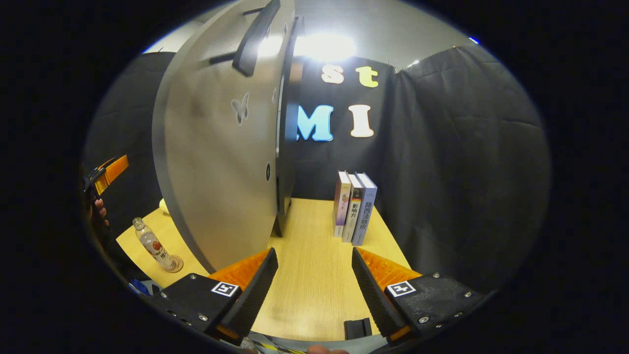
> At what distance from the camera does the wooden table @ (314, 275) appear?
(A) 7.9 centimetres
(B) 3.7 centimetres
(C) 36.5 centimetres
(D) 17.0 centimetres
(C) 36.5 centimetres
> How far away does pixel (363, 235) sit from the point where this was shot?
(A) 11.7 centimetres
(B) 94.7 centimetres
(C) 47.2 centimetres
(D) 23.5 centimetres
(C) 47.2 centimetres
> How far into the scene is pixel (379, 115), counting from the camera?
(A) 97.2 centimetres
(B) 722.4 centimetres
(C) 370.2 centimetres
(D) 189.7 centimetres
(A) 97.2 centimetres
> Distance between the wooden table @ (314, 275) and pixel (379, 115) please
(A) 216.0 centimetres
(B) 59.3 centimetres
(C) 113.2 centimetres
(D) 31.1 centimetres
(C) 113.2 centimetres
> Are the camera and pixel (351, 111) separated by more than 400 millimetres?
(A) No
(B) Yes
(B) Yes
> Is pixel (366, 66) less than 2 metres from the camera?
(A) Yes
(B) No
(A) Yes
